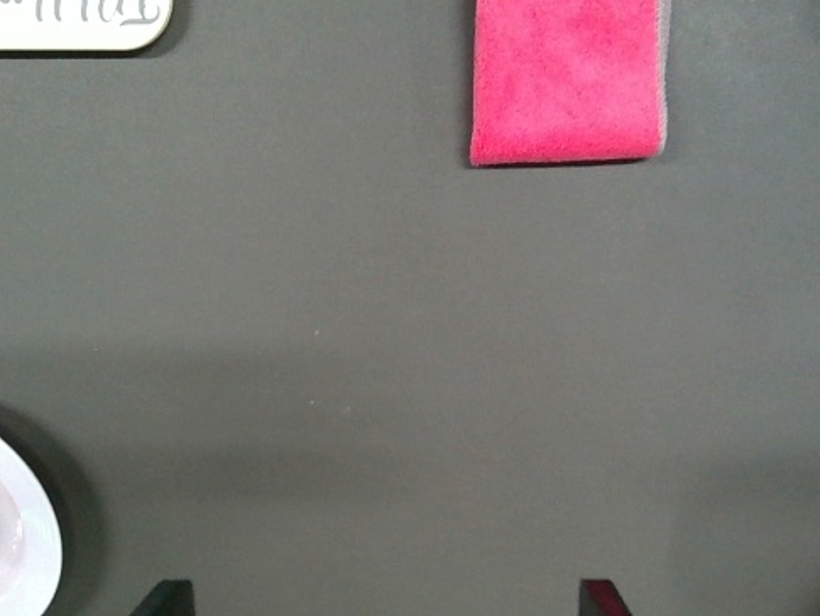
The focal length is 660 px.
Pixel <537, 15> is 15mm above the table.
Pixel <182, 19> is 0mm above the table.
